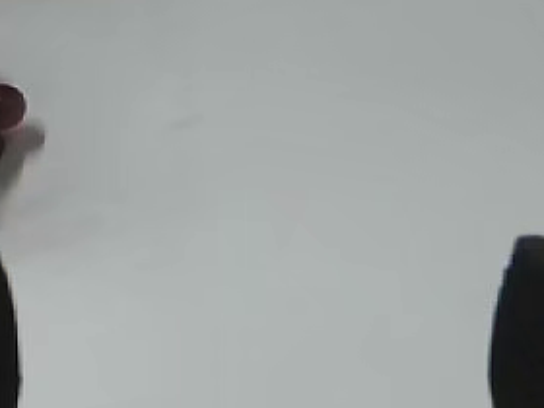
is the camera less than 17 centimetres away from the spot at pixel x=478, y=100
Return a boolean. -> false
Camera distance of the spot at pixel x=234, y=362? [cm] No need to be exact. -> 34 centimetres or so.
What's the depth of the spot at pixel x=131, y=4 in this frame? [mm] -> It's roughly 433 millimetres from the lens.
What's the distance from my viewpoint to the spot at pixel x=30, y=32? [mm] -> 423 millimetres or so.
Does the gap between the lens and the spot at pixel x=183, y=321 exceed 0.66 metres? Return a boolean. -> false
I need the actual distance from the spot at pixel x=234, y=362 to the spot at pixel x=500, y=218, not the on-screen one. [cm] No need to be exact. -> They're about 12 centimetres apart.
